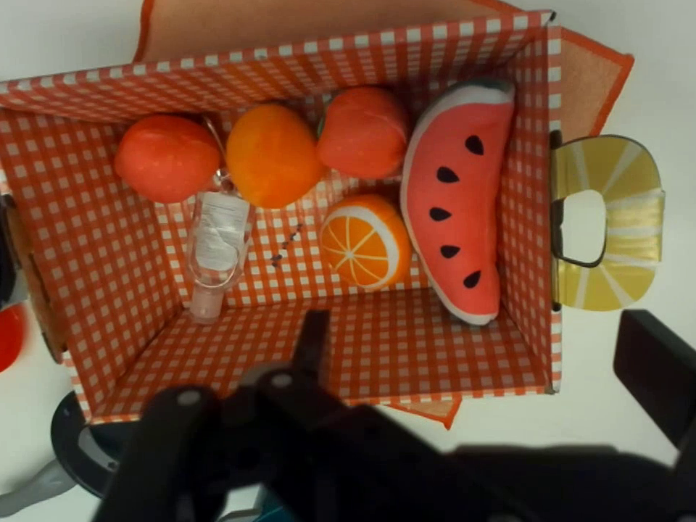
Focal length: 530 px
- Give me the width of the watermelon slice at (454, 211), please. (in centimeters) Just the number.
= 5.0
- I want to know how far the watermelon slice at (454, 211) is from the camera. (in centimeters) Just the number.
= 26.1
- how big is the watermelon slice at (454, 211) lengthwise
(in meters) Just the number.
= 0.116
